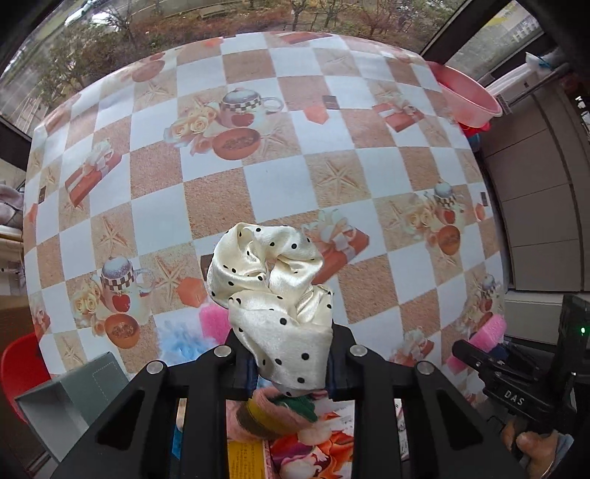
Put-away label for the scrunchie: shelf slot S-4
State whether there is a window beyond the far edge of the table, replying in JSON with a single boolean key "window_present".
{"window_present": true}
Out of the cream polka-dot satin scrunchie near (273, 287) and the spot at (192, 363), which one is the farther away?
The cream polka-dot satin scrunchie near (273, 287)
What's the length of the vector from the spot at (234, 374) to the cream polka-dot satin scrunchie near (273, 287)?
1.7 inches
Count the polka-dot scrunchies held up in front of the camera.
There is one polka-dot scrunchie.
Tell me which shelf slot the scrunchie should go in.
The scrunchie should go in shelf slot S-4.
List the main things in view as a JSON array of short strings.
["polka-dot scrunchie", "checkered tablecloth", "black gripper", "pink basin", "grey bin", "light blue fluffy item", "window", "hand"]
